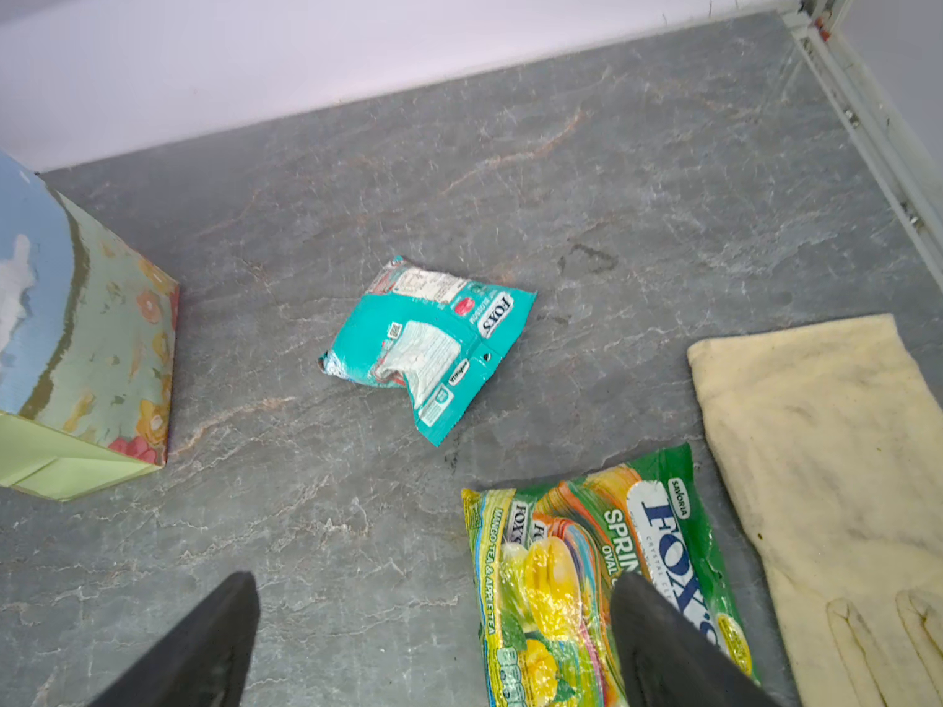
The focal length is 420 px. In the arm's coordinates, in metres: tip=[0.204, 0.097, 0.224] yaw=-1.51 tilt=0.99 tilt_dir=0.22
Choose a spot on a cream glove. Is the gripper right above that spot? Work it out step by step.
Cream glove: pixel (835, 481)
Going straight down, the gripper lands at: (504, 600)
Offset right in the image ≈ 0.204 m
Offset up in the image ≈ 0.058 m
Image right, in the arm's axes = (cos(yaw), sin(yaw)) = (cos(-1.51), sin(-1.51)) = (0.061, -0.998)
Image up, in the arm's axes = (-sin(yaw), cos(yaw)) = (0.998, 0.061)
Move = offset right × image right + offset up × image up = 0.204 × (0.061, -0.998) + 0.058 × (0.998, 0.061) = (0.070, -0.200) m
Goal = tip + move = (0.204, 0.097) + (0.070, -0.200) = (0.274, -0.103) m
Distance to move = √(0.070² + (-0.200)²) = 0.212 m
Lined up (within 0.02 m)? 0.212 ≥ 0.02, so no
